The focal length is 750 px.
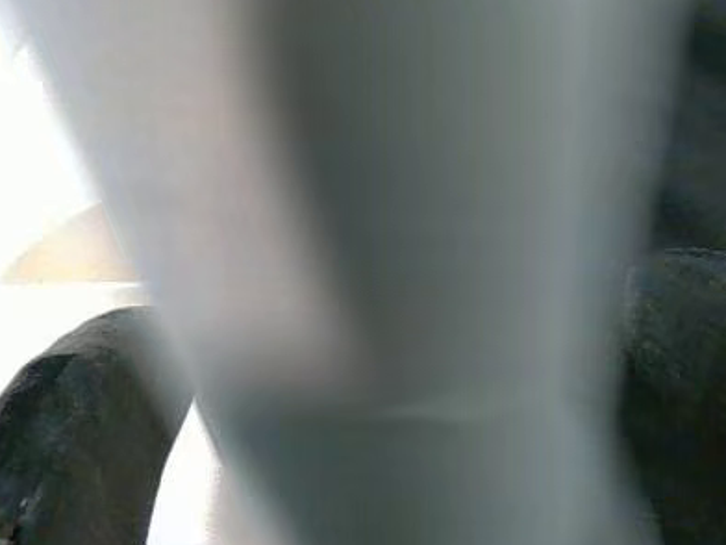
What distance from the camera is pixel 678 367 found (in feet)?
0.267

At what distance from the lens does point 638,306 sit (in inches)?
3.61

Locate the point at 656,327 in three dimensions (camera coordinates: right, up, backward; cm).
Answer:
(3.4, -0.6, -8.7)

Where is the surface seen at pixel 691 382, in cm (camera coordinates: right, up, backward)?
(3.5, -1.1, -8.1)

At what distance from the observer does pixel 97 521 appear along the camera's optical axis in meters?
0.074

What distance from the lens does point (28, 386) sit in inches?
2.73

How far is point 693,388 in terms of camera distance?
0.080 metres

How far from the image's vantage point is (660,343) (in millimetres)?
86

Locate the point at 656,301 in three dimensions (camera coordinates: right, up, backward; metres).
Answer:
(0.034, -0.003, -0.089)

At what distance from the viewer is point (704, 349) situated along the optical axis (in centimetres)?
8.1

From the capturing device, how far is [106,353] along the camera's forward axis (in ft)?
0.271

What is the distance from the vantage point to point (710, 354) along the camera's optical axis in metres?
0.080
